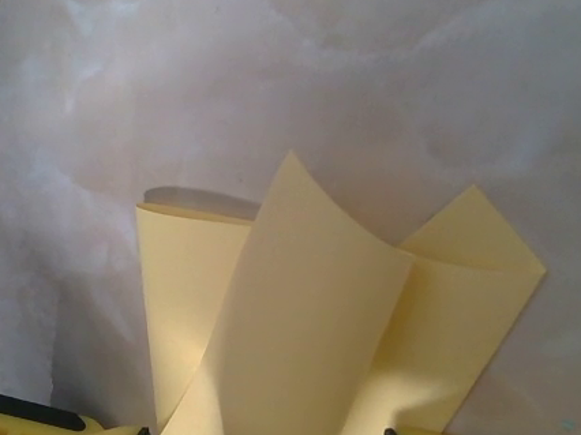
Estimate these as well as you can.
The distance between the camera and the curled paper seen at column 302, row 326 comes out to 0.095 metres.
The spot at column 353, row 430 appears at a camera distance of 0.094 metres.
A straight line from the curled paper seen at column 302, row 326 to the spot at column 353, row 430 would be 0.021 metres long.
Relative to the camera, the spot at column 517, row 359 sits at a depth of 0.076 metres.
The camera is separated from the spot at column 242, row 224 by 0.101 metres.
The depth of the spot at column 368, row 48 is 0.081 metres.
The picture puts the spot at column 452, row 295 at a depth of 0.080 metres.
